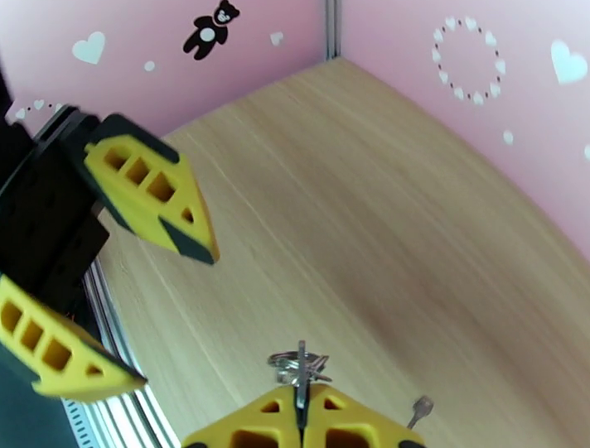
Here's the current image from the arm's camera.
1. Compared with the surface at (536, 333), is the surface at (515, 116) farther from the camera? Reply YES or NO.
YES.
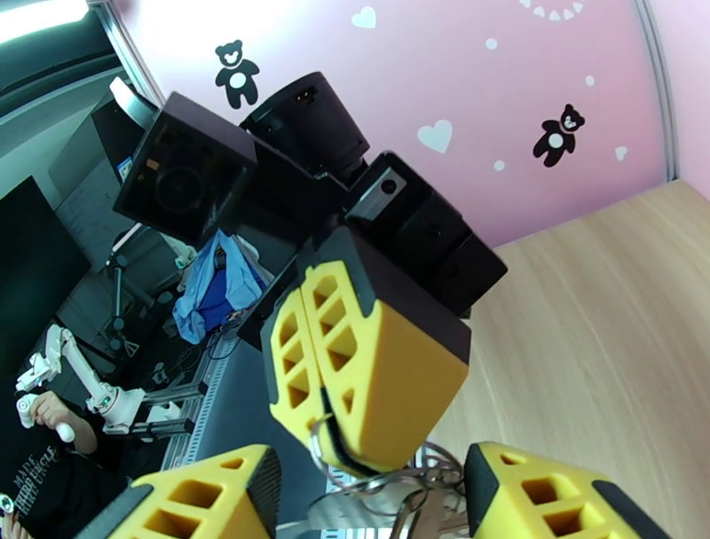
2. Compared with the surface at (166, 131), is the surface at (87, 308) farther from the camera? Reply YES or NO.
YES.
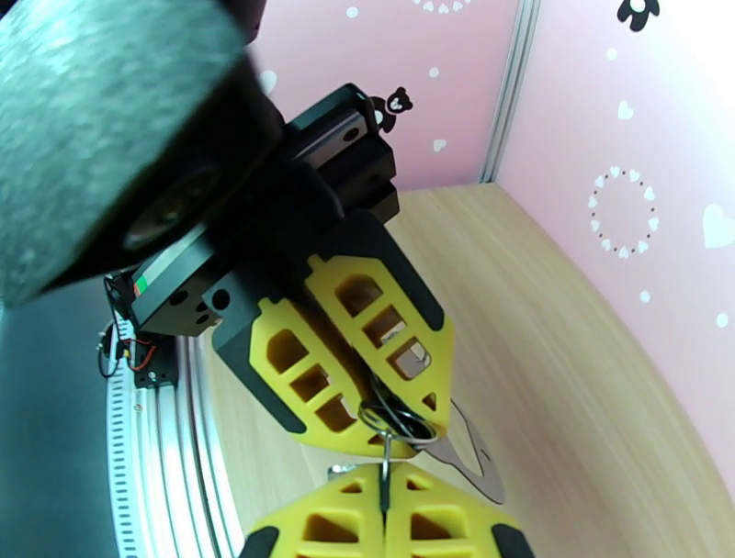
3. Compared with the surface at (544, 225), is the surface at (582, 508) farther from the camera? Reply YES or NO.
NO.
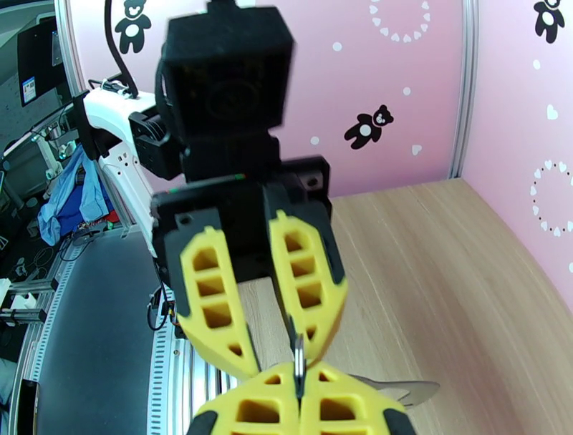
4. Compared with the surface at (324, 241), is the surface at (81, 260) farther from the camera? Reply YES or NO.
YES.
